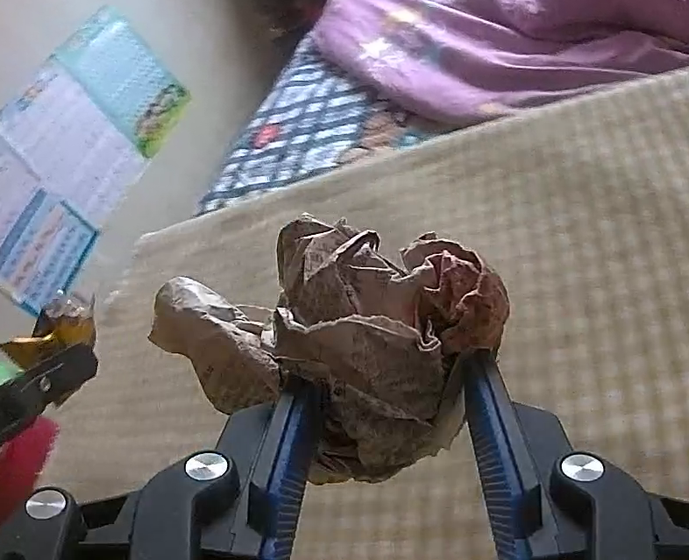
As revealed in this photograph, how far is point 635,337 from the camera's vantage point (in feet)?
0.623

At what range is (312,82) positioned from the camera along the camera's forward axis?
1318 millimetres

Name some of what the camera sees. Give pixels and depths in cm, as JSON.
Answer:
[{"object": "crumpled paper ball", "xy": [364, 337], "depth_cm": 10.8}]

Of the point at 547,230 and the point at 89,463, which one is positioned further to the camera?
the point at 89,463

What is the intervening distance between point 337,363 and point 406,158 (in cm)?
24.8

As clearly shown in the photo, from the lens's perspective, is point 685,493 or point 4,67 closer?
point 685,493

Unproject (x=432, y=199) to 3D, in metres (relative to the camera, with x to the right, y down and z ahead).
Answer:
(0.050, -0.045, 0.300)

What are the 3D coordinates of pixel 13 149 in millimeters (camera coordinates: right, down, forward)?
(-1100, -400, 1498)

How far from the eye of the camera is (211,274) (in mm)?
376

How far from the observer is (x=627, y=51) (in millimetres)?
695

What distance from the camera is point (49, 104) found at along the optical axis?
1615 mm

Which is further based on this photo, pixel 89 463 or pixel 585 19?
pixel 585 19

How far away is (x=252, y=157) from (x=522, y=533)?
3.982 feet

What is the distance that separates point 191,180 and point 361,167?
1.954 meters

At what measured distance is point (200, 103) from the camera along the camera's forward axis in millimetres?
2225

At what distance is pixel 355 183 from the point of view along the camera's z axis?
34.8 cm

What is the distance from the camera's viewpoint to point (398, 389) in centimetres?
10.9

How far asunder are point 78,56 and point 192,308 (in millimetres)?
2009
